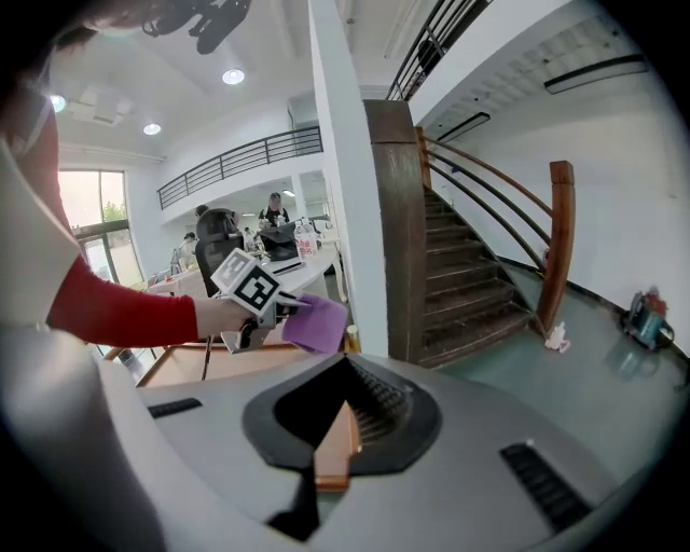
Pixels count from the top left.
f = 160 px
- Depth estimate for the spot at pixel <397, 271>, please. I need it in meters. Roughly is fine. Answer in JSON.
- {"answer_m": 0.46}
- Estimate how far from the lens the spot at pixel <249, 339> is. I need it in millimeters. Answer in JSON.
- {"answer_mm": 242}
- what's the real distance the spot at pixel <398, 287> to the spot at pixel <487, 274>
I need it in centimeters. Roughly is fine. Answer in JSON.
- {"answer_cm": 123}
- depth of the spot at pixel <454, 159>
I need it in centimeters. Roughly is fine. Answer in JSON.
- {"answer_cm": 191}
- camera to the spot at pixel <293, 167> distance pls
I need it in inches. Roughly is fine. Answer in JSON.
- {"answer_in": 135}
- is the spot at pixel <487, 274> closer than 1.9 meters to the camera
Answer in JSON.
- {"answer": true}
